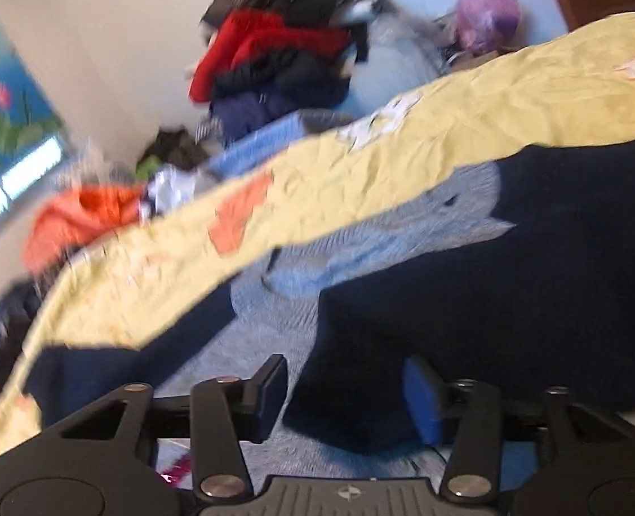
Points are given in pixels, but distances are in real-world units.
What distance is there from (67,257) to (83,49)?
2.478m

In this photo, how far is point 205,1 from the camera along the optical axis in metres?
2.024

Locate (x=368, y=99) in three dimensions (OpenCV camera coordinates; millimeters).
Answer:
(191, -620, 1550)

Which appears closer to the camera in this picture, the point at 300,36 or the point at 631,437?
the point at 631,437

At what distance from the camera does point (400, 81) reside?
1.497 metres

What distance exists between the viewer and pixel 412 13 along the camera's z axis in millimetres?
1801

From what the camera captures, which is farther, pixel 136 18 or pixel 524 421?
pixel 136 18

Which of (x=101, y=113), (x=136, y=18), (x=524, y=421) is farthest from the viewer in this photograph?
(x=101, y=113)

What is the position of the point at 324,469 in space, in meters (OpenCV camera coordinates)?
(0.002, 0.087, 0.158)

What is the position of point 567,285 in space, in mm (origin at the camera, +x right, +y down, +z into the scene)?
(94, 10, 138)

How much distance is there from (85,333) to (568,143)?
1.862ft

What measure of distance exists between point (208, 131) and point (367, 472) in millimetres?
1627

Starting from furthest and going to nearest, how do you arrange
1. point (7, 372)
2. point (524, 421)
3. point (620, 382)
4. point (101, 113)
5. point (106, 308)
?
point (101, 113)
point (7, 372)
point (106, 308)
point (620, 382)
point (524, 421)

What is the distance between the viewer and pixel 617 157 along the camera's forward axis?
0.184m

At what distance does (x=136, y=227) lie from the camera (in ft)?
2.406

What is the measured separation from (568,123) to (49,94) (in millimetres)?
2866

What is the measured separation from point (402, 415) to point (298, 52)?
155.5cm

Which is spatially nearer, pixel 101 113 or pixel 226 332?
pixel 226 332

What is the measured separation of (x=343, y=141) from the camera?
1.507ft

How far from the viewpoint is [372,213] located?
0.317 metres

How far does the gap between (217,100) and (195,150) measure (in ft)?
3.332

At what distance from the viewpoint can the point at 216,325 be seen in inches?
11.96

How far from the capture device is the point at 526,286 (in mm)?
149
